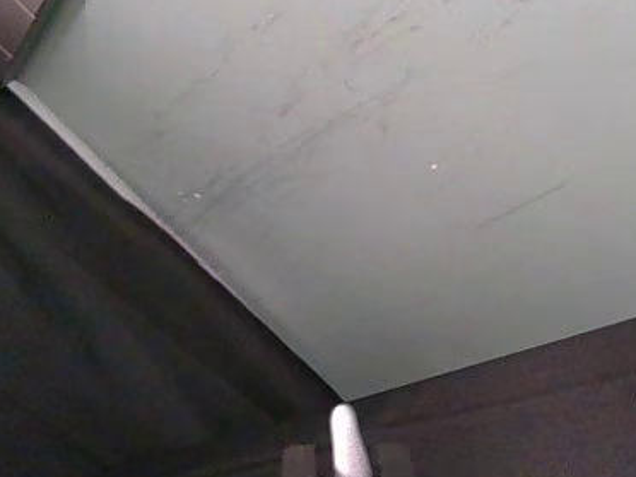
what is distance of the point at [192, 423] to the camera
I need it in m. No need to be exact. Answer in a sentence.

The distance between the lens and the point at [192, 423] is 1.02 m.

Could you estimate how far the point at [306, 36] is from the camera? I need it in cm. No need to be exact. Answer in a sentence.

From the viewpoint of this photo, the point at [306, 36] is 72 cm away.

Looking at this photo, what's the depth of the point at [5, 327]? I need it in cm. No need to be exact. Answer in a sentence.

The camera sees the point at [5, 327] at a depth of 92 cm.

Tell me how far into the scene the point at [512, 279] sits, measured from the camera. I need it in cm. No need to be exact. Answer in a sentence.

Looking through the camera, the point at [512, 279] is about 81 cm away.

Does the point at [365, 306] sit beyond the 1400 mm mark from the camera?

no

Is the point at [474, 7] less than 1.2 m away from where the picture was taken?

yes

